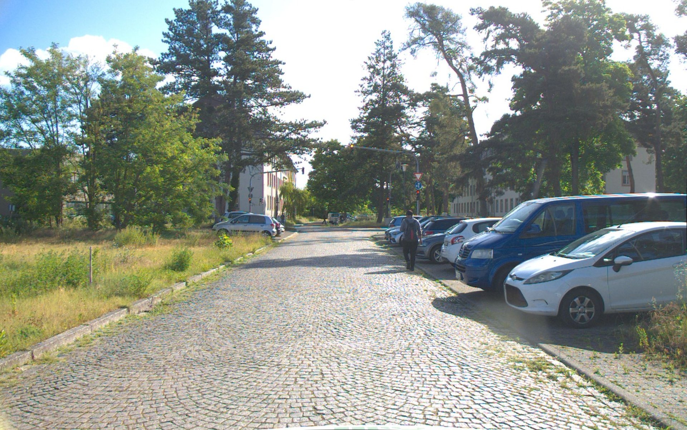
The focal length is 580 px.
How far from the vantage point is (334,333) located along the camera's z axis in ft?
25.3

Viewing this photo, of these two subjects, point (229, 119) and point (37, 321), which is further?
point (229, 119)

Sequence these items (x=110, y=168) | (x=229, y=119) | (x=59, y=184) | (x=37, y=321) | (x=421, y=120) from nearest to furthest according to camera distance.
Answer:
(x=37, y=321) → (x=59, y=184) → (x=110, y=168) → (x=229, y=119) → (x=421, y=120)

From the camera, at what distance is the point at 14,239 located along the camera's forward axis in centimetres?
2446

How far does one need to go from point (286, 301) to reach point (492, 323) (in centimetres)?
362

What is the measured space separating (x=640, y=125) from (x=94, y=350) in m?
69.0

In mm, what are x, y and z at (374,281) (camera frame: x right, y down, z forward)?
(595, 1567, 13582)

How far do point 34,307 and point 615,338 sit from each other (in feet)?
27.6

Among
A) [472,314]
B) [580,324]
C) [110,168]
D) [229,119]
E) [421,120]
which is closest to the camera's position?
[580,324]

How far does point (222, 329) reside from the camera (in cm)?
803

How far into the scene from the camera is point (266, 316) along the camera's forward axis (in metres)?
8.79

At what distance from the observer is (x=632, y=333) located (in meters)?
7.73

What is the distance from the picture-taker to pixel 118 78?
3266 cm

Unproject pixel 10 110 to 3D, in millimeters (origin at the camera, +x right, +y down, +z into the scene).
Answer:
(-17163, -4895, 29277)

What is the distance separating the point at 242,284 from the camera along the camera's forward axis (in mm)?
13169

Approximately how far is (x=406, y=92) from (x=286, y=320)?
69.7 m

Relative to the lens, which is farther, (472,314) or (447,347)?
(472,314)

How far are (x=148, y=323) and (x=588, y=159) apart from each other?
41.9m

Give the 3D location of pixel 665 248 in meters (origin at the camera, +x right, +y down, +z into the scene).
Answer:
(5.06, 0.57, 9.23)

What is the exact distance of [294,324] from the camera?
8090 mm

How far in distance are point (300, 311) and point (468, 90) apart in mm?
45074

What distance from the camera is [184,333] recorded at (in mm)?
7893

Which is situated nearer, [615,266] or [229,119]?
[615,266]
